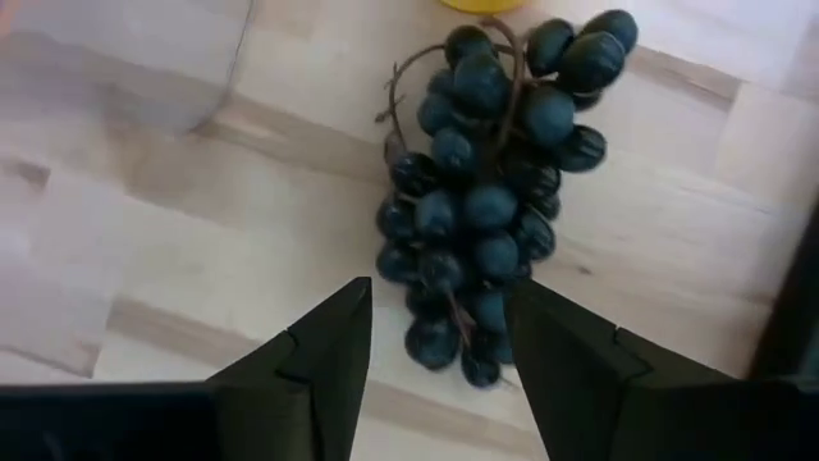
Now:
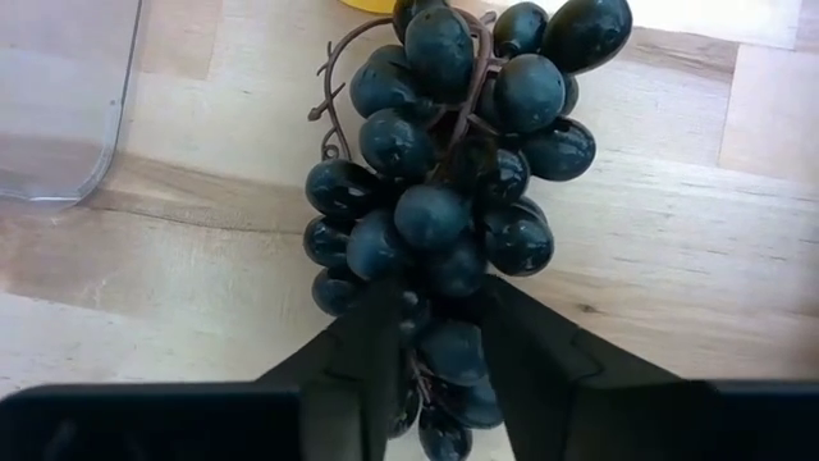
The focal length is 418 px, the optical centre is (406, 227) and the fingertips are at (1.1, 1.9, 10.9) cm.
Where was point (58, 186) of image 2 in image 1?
[175, 113]
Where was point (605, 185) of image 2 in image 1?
[615, 178]
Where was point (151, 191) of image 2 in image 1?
[251, 127]
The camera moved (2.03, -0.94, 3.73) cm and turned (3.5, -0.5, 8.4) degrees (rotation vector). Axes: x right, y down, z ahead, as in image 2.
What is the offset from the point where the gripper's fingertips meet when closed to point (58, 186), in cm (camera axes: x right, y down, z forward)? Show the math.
Same point in image 1: (175, 113)
Lens distortion: small
Without the rotation = (175, 113) rotated by (-3.5, 0.5, -8.4) degrees = (170, 174)
Parallax in x = 170 - 58 = 112 px
Pixels from centre = 170 - 406 = -236 px
Depth = (focal length * move right - pixels from centre * move ahead) / parallax = (418 * 2.03 - (-236) * 3.73) / 112 = (848.54 - (-880.28)) / 112 = 1728.82 / 112 = 15.4 cm
Right of the camera: about -13.0 cm
Down from the camera: about -1.5 cm
From the fingertips = (right, down, depth) - fingertips = (-13.0, -1.5, 15.4) - (1.1, 1.9, 10.9) = (-14.1, -3.4, 4.5) cm
Between the fingers? no
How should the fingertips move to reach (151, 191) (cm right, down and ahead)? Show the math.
Same point in image 1: (251, 127)
Lens distortion: small
Without the rotation = (251, 127) rotated by (-3.5, 0.5, -8.4) degrees = (246, 177)
Parallax in x = 246 - 151 = 95 px
Pixels from centre = 246 - 406 = -160 px
Depth = (focal length * move right - pixels from centre * move ahead) / parallax = (418 * 2.03 - (-160) * 3.73) / 95 = (848.54 - (-596.8)) / 95 = 1445.34 / 95 = 15.2 cm
Right of the camera = (x - centre x) * depth / focal length = (151 - 406) * 15.2 / 418 = -9.3 cm
Down from the camera = (y - centre y) * depth / focal length = (191 - 227) * 15.2 / 418 = -1.3 cm
From the fingertips = (right, down, depth) - fingertips = (-9.3, -1.3, 15.2) - (1.1, 1.9, 10.9) = (-10.4, -3.2, 4.3) cm
Between the fingers? no
